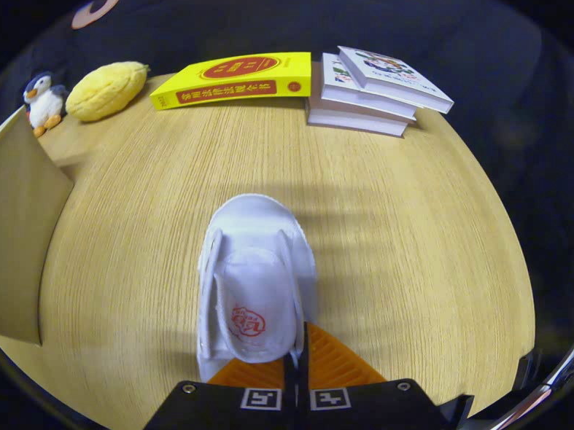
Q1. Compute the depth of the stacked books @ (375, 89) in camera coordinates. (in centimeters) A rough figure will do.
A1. Depth: 27 centimeters.

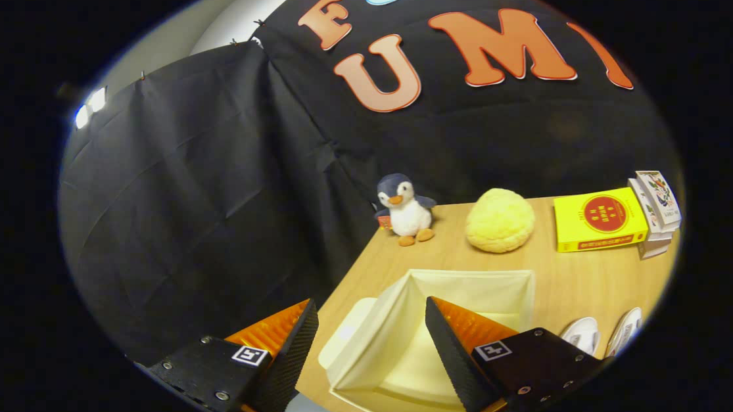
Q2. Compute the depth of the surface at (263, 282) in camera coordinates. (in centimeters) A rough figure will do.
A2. Depth: 76 centimeters.

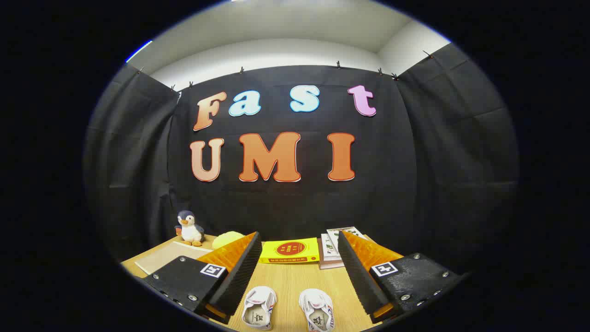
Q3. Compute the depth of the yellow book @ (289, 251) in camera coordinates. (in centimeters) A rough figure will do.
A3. Depth: 55 centimeters.

